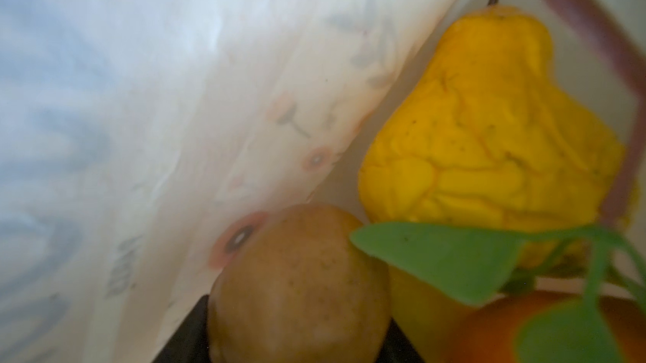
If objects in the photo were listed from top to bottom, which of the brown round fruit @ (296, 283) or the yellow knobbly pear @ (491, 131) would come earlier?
The yellow knobbly pear
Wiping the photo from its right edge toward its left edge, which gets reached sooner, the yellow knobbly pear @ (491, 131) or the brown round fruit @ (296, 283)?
The yellow knobbly pear
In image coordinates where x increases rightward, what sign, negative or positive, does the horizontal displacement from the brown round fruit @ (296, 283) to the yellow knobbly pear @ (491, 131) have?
Positive
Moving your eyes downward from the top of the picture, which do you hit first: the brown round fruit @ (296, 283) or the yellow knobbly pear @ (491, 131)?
The yellow knobbly pear
